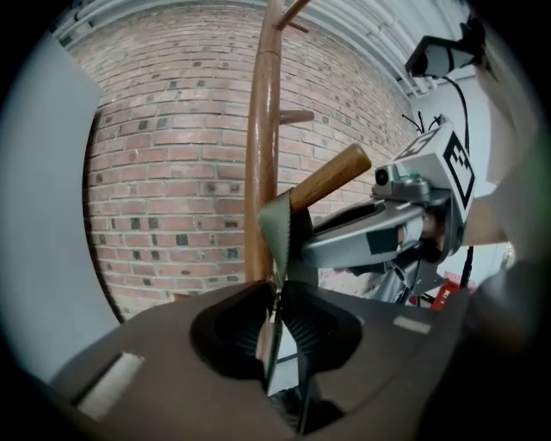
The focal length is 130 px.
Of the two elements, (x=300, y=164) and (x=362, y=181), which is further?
(x=362, y=181)

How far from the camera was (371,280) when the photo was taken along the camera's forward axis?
2.692ft

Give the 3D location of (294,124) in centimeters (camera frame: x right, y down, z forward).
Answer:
(7.4, -37.9, 44.4)

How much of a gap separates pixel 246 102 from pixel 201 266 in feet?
2.05

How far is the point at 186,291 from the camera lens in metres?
0.42

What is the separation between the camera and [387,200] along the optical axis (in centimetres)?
10.7

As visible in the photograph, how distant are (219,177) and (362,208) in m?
0.41

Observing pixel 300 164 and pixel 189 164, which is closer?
pixel 189 164

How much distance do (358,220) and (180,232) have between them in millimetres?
487

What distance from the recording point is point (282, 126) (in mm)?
431

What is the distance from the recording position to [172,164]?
0.34 m

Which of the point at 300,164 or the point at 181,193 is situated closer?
the point at 181,193

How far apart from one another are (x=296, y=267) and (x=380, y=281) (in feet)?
4.26

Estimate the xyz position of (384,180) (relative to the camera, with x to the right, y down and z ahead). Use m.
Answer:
(0.116, -0.042, 0.111)

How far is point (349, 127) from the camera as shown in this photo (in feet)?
1.76

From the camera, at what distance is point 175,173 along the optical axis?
0.34 m

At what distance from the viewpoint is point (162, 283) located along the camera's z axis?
377 mm

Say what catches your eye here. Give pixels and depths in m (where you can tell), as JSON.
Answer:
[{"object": "soft webbing strap", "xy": [278, 226]}, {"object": "peg", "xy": [331, 177], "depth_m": 0.070}]
